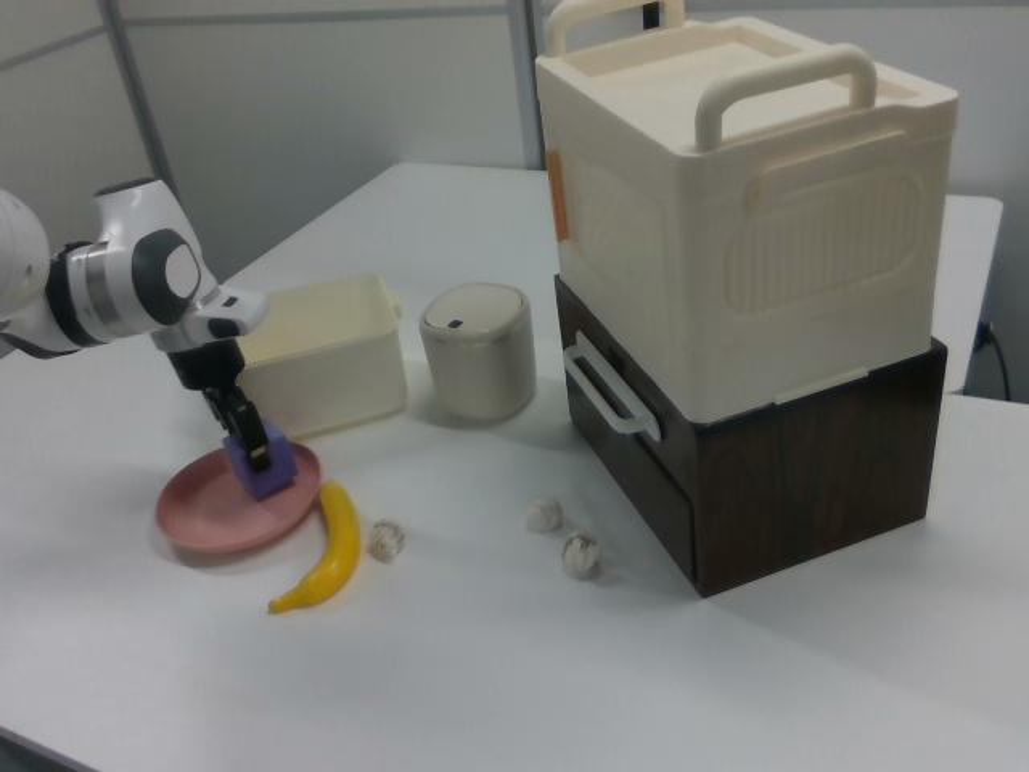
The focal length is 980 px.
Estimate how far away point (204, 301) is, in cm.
104.9
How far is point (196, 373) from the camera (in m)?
1.08
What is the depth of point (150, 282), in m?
0.93
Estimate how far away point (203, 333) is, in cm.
104.8
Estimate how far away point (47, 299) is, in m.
0.93
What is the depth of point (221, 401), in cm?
110.2
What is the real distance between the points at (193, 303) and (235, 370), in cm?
9.7
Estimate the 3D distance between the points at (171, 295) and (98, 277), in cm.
6.6
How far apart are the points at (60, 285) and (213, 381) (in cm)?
20.6
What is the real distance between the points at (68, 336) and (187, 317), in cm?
12.7
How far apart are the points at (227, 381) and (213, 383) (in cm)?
1.6
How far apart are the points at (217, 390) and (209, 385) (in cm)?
1.1
